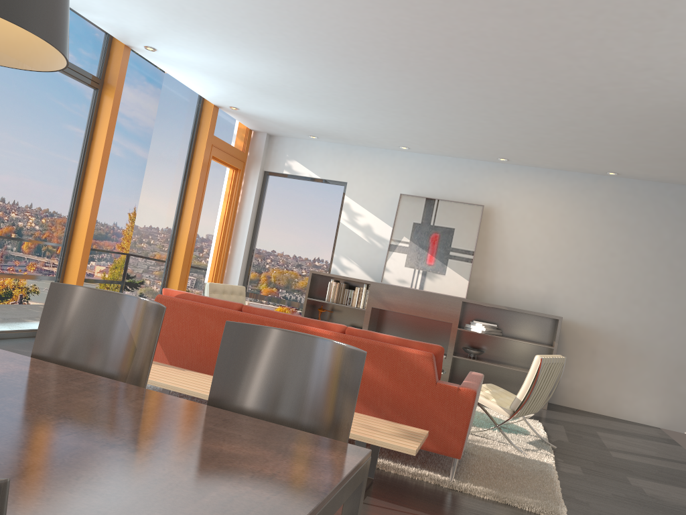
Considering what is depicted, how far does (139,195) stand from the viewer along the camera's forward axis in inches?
285

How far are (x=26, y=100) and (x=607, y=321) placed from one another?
7236 mm

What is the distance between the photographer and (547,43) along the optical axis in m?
4.42

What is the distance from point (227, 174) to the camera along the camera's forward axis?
9.04 metres

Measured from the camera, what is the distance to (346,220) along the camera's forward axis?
8.99m

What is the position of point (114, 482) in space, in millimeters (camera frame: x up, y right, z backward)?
(-439, -435, -1133)

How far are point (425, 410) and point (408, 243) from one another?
4.86m

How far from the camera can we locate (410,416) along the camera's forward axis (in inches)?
148

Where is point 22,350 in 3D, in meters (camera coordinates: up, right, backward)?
(-0.87, -2.85, -5.28)

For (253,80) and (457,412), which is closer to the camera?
(457,412)

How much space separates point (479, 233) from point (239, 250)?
3.67 meters

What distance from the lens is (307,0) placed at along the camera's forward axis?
4.44 m

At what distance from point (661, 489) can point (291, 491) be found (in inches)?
174

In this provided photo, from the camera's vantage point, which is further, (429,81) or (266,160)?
(266,160)

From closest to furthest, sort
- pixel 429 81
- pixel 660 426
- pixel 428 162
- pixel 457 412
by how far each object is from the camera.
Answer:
1. pixel 457 412
2. pixel 429 81
3. pixel 660 426
4. pixel 428 162

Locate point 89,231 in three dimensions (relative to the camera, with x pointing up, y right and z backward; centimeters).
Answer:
(22, -266, -623)

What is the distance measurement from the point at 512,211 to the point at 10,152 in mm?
6148

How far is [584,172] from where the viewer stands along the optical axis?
8.09 meters

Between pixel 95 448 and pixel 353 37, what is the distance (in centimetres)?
434

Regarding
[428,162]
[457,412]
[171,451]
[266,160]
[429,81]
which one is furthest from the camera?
[266,160]

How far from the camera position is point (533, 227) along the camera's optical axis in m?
8.24

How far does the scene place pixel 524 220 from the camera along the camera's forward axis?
8276mm

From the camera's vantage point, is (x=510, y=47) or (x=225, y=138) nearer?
(x=510, y=47)
